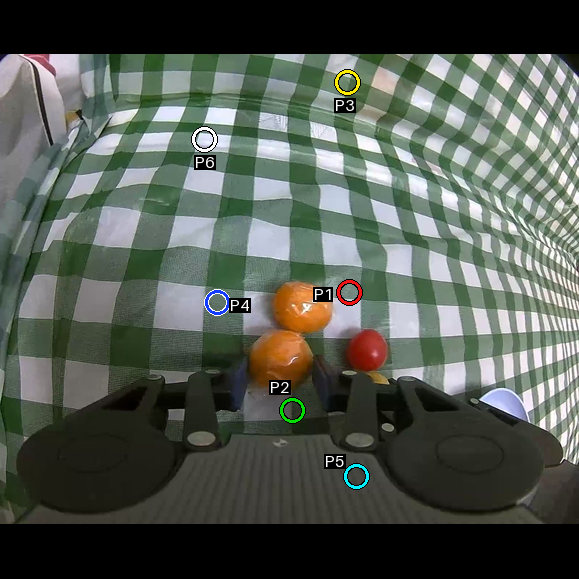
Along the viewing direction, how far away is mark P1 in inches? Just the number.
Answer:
8.3
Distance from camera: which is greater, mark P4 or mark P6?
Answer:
mark P6
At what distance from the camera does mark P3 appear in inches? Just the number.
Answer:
9.6
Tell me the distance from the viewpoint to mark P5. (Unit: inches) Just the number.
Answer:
1.9
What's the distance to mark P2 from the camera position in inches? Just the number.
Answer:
6.7
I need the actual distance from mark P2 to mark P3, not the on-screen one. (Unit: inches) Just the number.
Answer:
13.8
